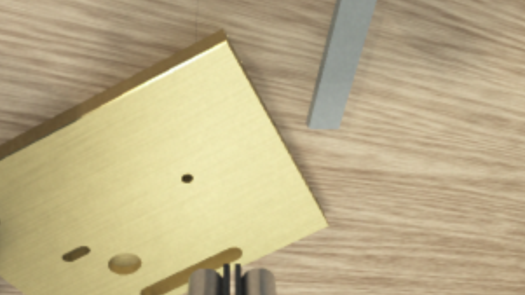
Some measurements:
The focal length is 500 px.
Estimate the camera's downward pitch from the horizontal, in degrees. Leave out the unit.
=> 51
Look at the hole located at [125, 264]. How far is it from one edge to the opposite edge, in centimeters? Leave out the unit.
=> 1.4
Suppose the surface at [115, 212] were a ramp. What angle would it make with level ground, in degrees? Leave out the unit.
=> 0
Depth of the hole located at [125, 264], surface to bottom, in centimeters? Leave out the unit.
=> 0.5
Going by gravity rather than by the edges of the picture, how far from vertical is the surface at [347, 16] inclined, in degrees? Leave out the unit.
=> 89
